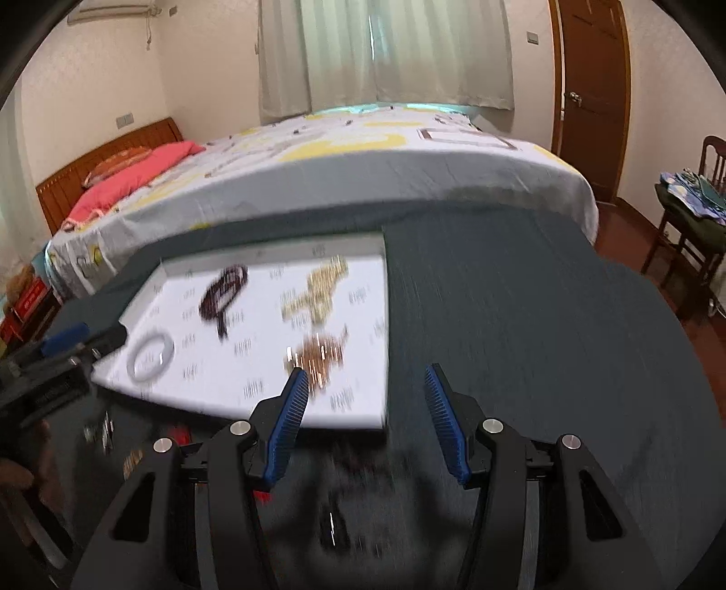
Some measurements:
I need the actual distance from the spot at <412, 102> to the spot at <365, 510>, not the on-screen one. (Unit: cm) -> 186.7 cm
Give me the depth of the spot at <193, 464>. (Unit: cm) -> 6.0 cm
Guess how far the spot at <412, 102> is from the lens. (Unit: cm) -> 137.4 cm
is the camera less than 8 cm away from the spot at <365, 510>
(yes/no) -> no
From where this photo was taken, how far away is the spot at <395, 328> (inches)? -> 9.3 in
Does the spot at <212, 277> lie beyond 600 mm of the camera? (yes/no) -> no
